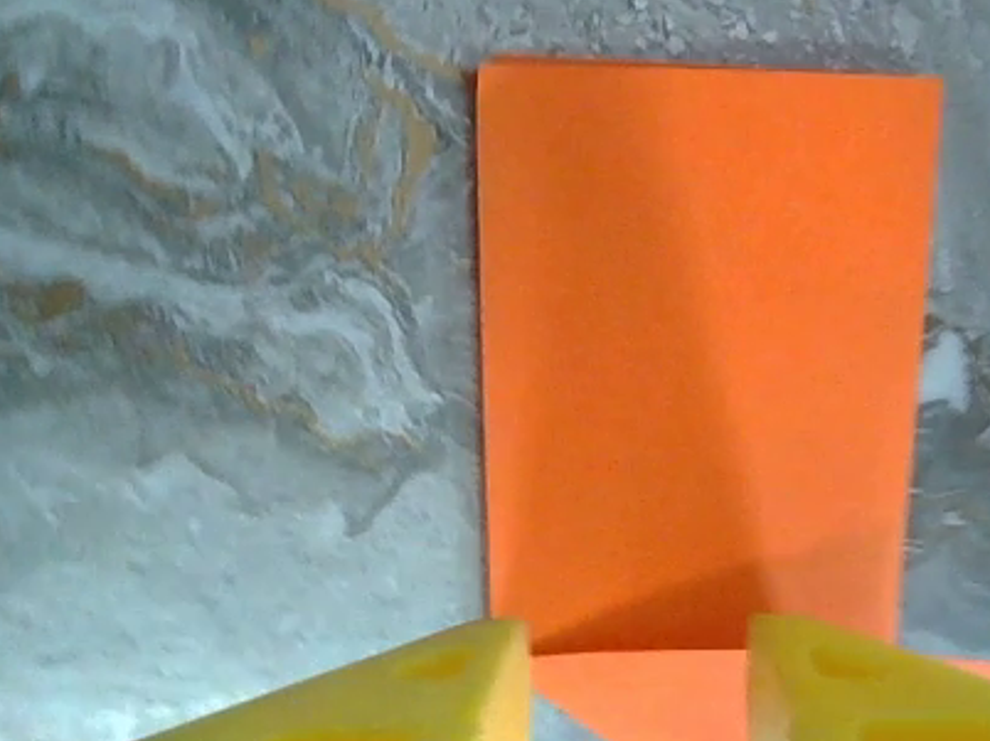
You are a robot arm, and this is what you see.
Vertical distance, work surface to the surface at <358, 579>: 0 mm
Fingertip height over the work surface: 62 mm
